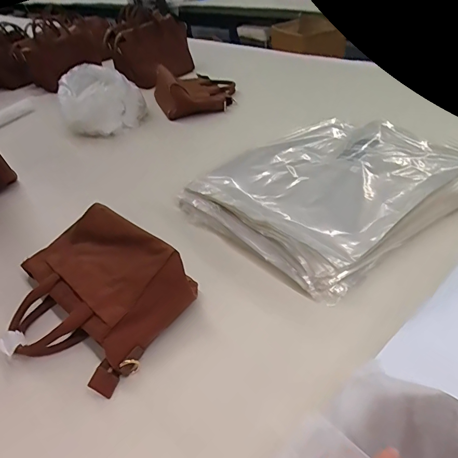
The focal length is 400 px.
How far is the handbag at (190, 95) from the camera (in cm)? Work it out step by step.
Opposite edges: (155, 85), (232, 103)
Real size ≈ 24.6 cm
Apparent size = √((232 - 155)² + (103 - 85)²) = 79 px
Depth = focal length · real size / apparent size = 400 · 24.6 / 79 = 124.6 cm
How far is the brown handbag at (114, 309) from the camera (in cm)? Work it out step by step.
Opposite edges: (131, 221), (18, 354)
Real size ≈ 26.5 cm
Apparent size = √((131 - 18)² + (354 - 221)²) = 175 px
Depth = focal length · real size / apparent size = 400 · 26.5 / 175 = 60.6 cm
